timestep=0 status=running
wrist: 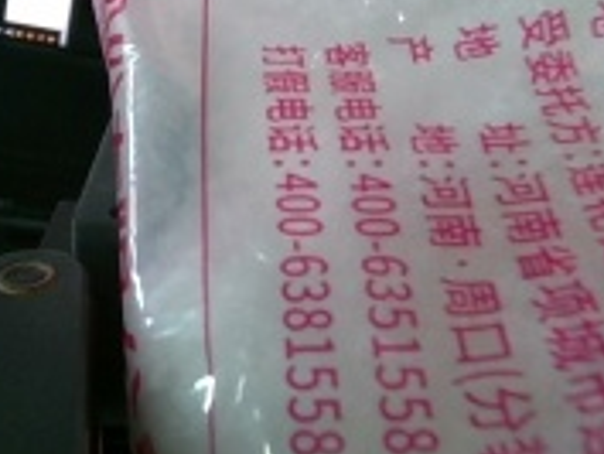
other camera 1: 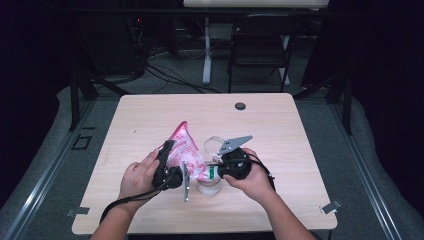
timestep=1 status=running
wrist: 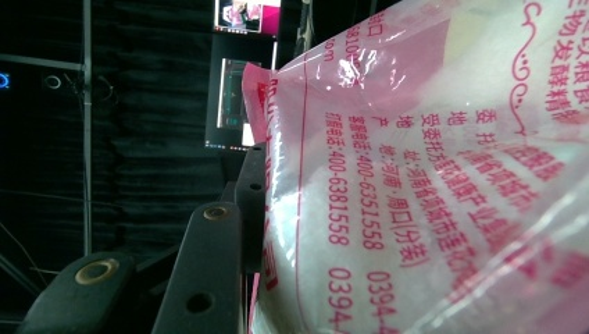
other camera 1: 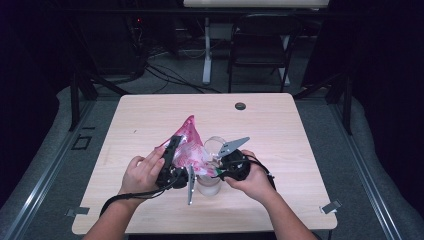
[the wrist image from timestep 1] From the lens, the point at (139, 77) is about 8 feet away.
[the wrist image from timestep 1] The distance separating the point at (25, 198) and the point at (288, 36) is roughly 9 feet.
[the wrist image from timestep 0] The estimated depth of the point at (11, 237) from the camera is 7 feet.
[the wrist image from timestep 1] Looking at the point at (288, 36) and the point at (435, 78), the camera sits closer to the point at (435, 78).
